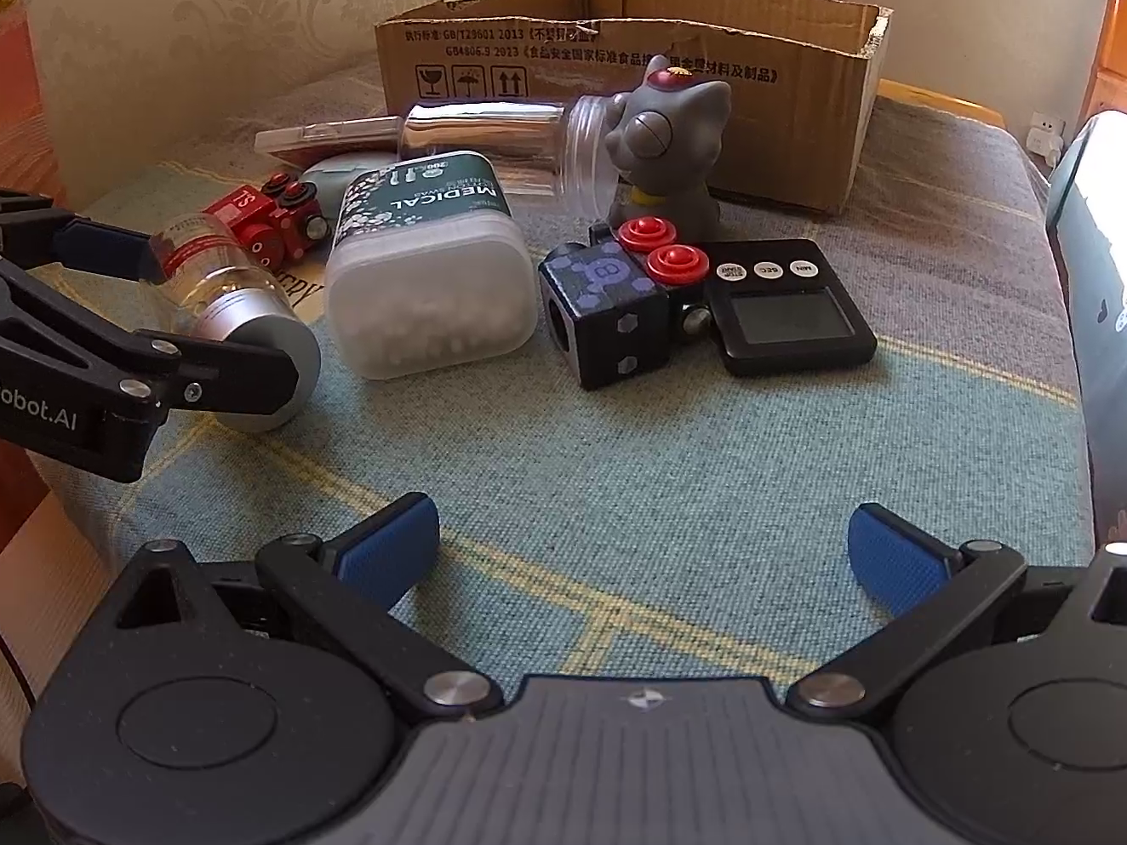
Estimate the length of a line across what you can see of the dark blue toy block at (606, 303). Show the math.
Physical size ≈ 4.5 cm
Edge pixels: (586, 245), (632, 375)
Apparent size = √((632 − 586)² + (375 − 245)²) = 138 px
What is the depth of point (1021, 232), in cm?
28.8
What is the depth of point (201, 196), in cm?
30.9
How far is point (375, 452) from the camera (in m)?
0.17
